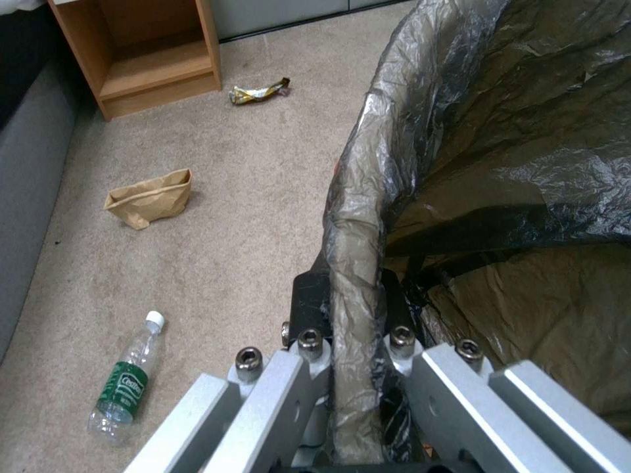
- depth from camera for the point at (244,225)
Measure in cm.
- Close to 75.3 centimetres.
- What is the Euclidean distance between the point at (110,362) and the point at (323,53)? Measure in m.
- Around 0.959 metres.
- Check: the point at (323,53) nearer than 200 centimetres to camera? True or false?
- True.
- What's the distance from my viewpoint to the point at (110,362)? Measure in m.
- About 0.603 metres from the camera.
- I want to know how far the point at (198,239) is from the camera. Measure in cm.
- Somewhere near 74.2 centimetres.
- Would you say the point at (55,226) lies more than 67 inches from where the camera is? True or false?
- False.
